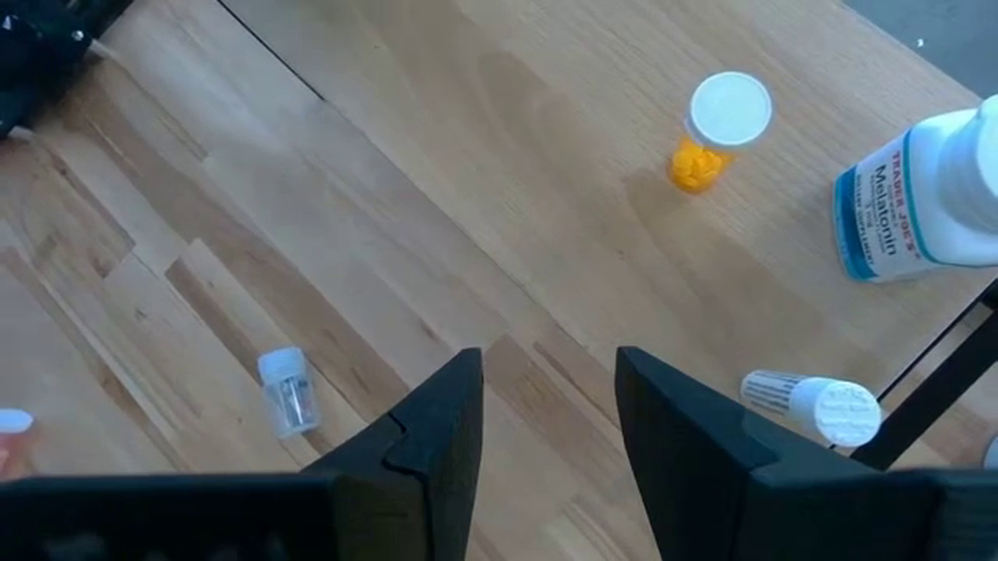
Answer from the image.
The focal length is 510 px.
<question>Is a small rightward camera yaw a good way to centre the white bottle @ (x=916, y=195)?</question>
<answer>Yes</answer>
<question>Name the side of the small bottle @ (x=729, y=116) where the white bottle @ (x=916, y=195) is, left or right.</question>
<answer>Right</answer>
